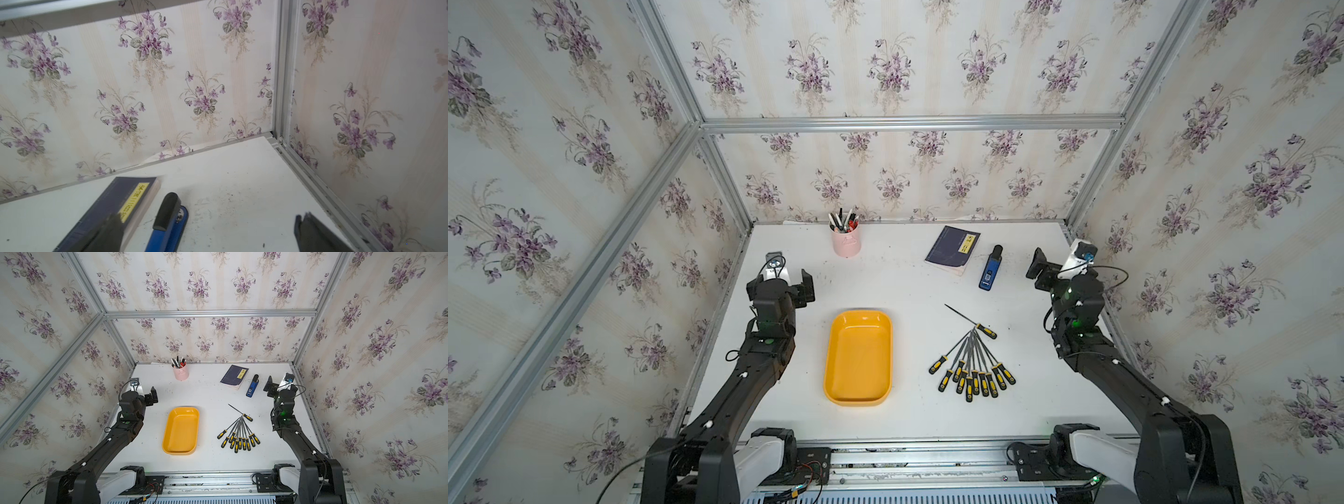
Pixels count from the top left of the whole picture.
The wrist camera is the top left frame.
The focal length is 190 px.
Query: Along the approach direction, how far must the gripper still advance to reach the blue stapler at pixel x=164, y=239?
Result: 126 mm
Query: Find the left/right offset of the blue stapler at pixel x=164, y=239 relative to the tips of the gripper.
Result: 66 mm left
